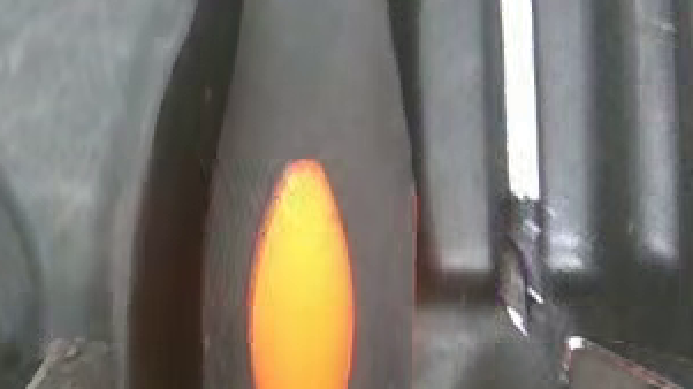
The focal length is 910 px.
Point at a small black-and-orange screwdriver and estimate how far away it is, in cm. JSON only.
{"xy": [305, 316], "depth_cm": 9.9}
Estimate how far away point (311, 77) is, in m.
0.103
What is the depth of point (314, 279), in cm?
9.9
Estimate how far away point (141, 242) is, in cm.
10.6
